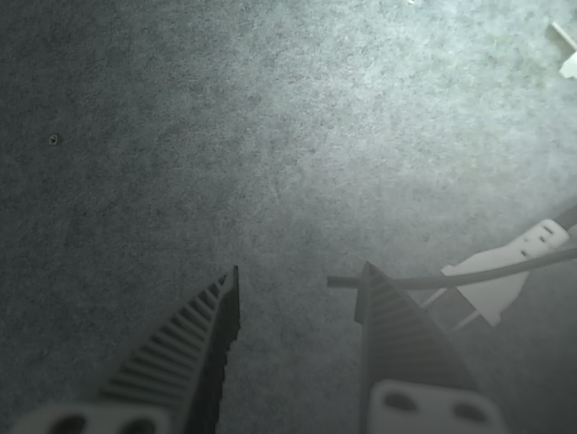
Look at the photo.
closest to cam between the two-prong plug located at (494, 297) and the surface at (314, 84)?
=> the two-prong plug located at (494, 297)
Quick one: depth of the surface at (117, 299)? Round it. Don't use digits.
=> seventeen centimetres
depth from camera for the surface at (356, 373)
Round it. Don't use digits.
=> fourteen centimetres
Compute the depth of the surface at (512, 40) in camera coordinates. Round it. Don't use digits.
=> fourteen centimetres
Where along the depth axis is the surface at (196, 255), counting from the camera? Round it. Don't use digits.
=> sixteen centimetres
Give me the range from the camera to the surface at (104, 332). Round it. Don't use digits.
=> seventeen centimetres
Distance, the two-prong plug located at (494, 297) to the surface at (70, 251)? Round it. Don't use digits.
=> sixteen centimetres
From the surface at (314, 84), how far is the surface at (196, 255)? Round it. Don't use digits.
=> eight centimetres
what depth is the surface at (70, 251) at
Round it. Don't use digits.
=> seventeen centimetres
